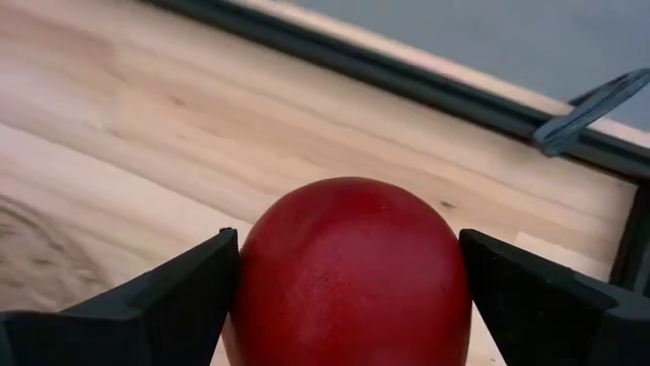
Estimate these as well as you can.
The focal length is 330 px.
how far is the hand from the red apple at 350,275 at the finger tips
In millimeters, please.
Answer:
31
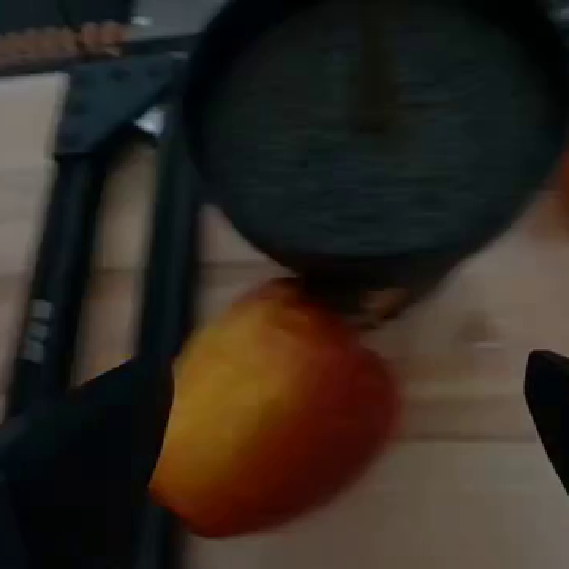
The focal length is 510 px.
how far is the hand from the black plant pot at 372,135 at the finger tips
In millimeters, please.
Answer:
86
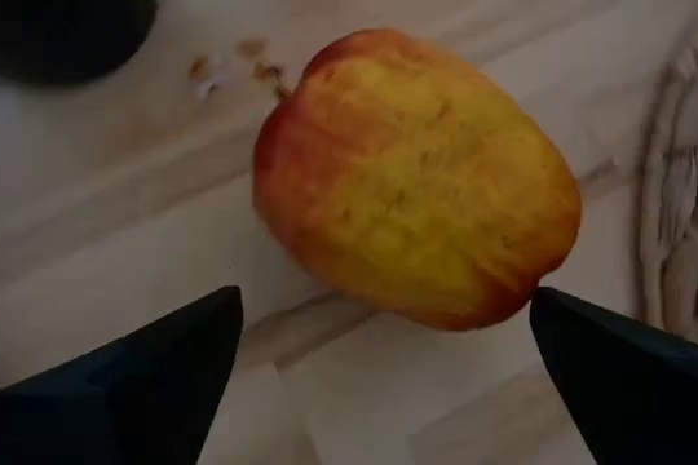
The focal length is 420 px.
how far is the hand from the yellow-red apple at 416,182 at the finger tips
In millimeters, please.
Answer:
35
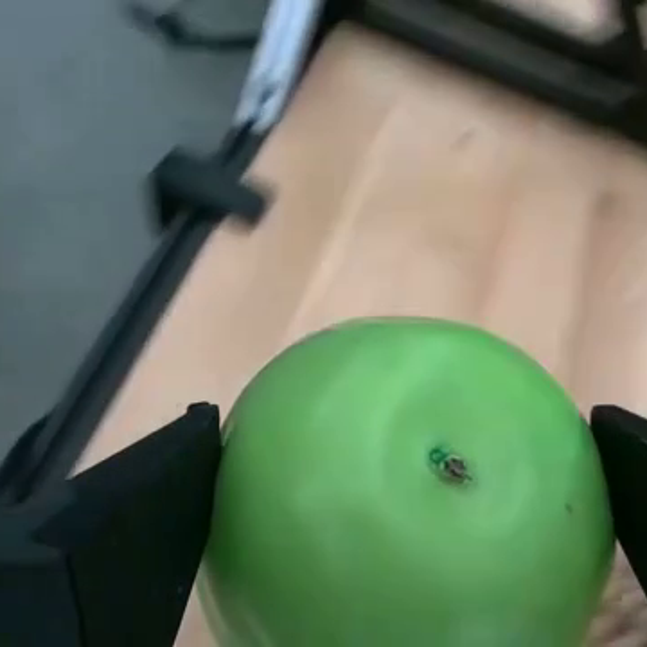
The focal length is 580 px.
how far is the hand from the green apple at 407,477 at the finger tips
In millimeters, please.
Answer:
28
